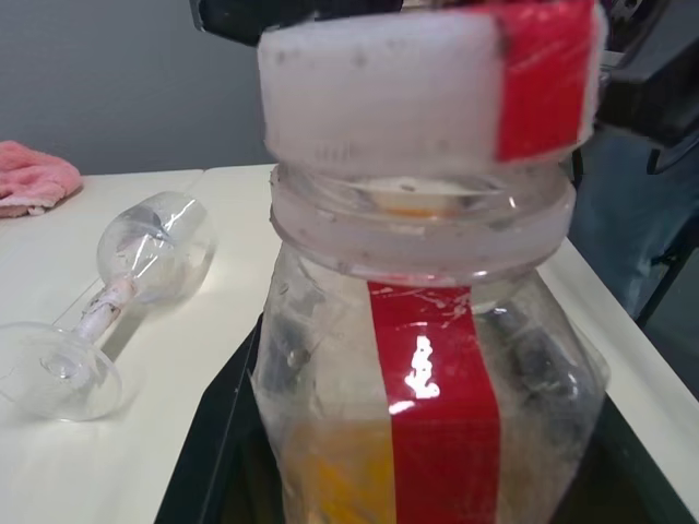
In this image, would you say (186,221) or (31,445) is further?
(186,221)

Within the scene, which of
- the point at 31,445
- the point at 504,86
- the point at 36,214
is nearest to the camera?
the point at 504,86

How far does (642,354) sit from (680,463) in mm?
76

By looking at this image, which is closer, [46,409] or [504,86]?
[504,86]

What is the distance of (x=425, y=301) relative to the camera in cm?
6.2

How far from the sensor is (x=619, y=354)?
264mm

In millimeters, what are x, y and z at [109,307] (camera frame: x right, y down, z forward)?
(-145, 24, 258)

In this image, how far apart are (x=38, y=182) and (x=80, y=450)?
434 millimetres

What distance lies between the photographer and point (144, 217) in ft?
1.001

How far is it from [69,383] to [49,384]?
0.011m

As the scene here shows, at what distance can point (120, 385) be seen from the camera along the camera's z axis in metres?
0.241

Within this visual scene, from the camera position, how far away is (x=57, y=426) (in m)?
0.233

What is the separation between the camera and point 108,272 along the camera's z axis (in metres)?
0.291

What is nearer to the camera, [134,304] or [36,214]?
[134,304]

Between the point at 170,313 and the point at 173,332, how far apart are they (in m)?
0.023

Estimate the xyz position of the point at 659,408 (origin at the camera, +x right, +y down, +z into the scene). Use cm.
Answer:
(16.7, 7.6, 22.9)

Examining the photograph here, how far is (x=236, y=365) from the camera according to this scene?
0.070 meters

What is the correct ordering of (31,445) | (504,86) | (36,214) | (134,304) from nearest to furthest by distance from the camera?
(504,86) → (31,445) → (134,304) → (36,214)

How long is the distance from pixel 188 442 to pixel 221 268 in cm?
31.9

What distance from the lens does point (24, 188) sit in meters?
0.509

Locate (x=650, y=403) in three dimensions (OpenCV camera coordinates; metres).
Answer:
(0.164, 0.074, 0.232)

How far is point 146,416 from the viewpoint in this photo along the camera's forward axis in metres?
0.235

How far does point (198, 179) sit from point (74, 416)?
15.84 inches
